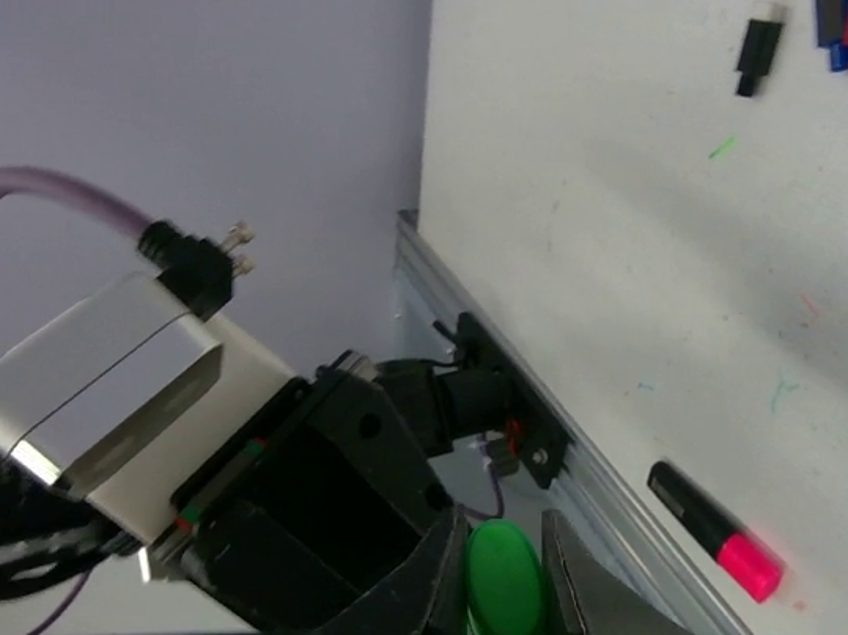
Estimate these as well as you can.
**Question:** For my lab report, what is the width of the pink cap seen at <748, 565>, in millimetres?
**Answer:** 24

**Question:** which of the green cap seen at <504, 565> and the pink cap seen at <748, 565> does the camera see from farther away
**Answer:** pink cap

